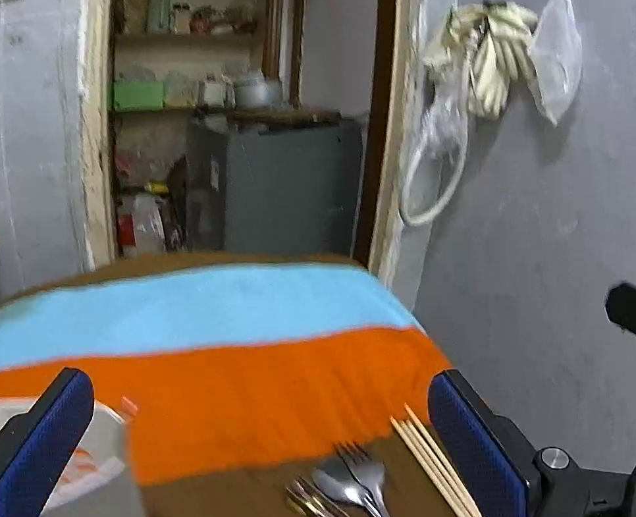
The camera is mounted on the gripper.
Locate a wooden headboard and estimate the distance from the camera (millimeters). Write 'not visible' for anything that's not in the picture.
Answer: not visible
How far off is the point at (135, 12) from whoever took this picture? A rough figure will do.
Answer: About 1547 mm.
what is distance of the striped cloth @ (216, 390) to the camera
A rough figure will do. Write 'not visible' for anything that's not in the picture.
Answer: About 349 mm.
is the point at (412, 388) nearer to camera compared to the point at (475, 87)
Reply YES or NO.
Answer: YES.
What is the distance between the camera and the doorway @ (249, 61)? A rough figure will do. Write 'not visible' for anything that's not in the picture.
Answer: About 1981 mm.
